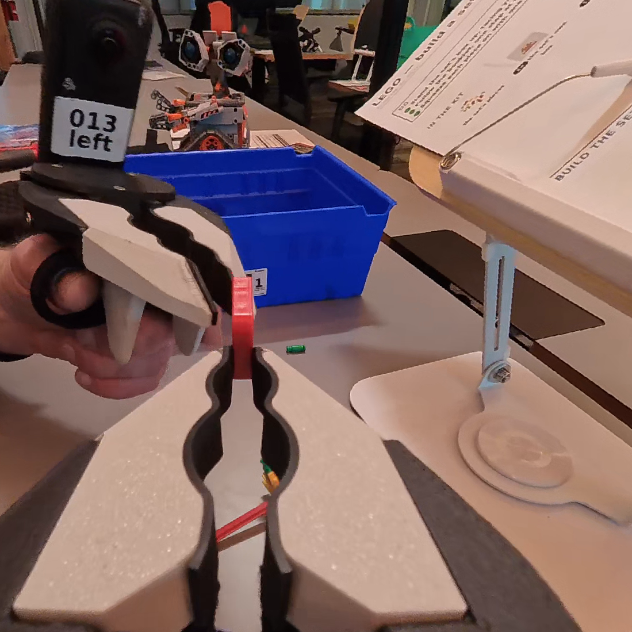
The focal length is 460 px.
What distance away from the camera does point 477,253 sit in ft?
2.14

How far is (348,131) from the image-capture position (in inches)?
113.27

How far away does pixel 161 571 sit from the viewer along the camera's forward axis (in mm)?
60

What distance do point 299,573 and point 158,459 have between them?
0.04 m

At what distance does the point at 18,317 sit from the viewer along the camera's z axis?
10.69 inches

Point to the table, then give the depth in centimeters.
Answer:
(379,340), 46.1 centimeters

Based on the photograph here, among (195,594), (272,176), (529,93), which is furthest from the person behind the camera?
(272,176)

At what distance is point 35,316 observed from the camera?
0.855 ft

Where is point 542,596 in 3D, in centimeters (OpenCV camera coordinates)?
(3.2, 4.0, 6.6)

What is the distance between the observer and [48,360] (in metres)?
0.38

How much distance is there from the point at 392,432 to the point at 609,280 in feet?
0.56

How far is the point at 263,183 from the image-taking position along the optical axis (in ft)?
2.05

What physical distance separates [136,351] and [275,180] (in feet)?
1.43

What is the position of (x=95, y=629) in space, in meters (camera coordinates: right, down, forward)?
(-0.029, 0.042, 0.052)

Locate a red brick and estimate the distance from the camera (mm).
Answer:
[242, 322], 136 mm

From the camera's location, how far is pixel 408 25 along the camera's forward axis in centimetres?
323.9

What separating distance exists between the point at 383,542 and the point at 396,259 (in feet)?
1.85

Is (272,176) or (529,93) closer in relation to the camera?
(529,93)
